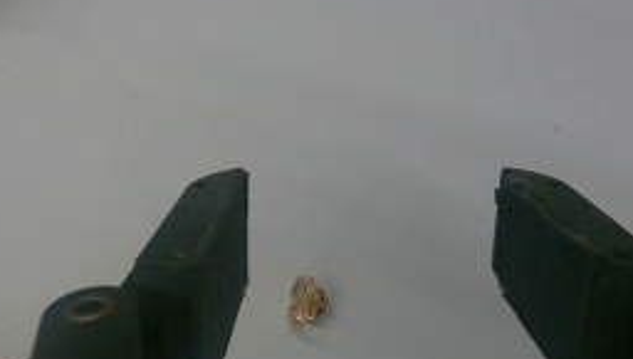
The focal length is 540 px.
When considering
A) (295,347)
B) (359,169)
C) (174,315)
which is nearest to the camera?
(174,315)

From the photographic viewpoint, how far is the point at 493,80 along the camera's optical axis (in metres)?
0.22

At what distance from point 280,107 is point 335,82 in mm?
25

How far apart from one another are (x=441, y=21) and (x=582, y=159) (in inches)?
3.31

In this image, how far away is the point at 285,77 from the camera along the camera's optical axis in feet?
0.76

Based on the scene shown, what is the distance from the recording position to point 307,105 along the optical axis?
0.737 feet

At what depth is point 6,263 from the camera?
209 millimetres

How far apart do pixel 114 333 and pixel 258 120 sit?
6.54 inches

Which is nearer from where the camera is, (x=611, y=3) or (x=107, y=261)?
(x=107, y=261)

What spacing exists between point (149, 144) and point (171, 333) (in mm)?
166

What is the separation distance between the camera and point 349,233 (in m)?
0.20

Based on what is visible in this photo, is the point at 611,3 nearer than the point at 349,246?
No

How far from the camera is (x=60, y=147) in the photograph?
0.750 feet

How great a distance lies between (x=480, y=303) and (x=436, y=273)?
0.02m

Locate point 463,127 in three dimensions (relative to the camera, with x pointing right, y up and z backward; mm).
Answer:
(59, 21, -213)

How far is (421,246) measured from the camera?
19.6 centimetres

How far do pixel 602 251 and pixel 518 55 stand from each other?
17.1cm

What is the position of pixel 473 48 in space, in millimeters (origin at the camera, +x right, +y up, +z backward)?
(67, 56, -228)

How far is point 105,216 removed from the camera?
0.700 feet

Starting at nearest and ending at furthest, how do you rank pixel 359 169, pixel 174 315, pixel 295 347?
pixel 174 315 < pixel 295 347 < pixel 359 169

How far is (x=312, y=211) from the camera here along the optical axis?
0.674ft

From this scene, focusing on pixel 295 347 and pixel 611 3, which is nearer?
pixel 295 347

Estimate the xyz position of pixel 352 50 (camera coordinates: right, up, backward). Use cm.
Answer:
(1.6, 5.6, -23.4)
